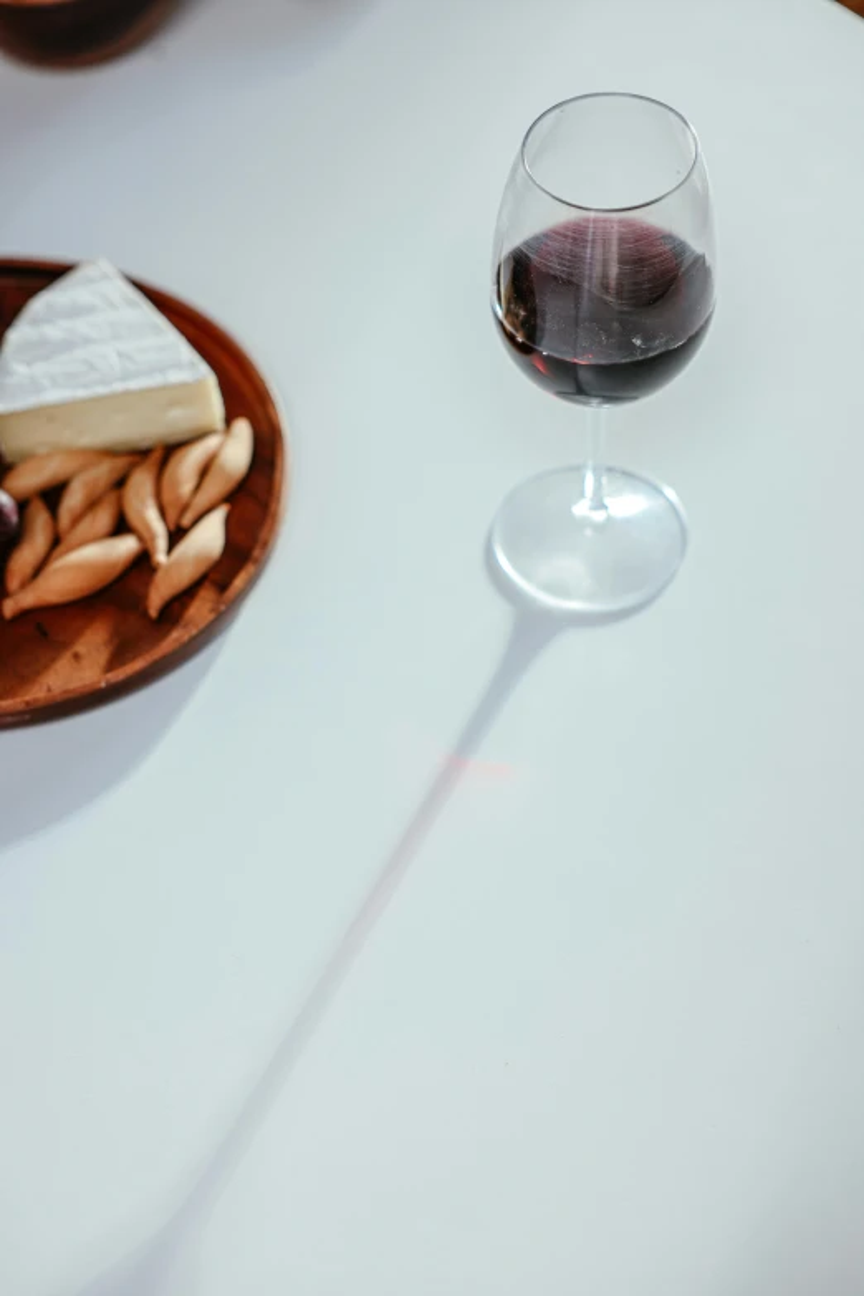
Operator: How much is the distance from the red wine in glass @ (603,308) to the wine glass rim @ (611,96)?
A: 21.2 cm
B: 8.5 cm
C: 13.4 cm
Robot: B: 8.5 cm
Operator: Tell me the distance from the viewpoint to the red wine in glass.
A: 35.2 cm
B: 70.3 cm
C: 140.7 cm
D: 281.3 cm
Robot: B: 70.3 cm
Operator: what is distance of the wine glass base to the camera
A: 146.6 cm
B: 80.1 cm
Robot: B: 80.1 cm
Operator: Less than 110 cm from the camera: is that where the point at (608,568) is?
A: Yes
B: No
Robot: A: Yes
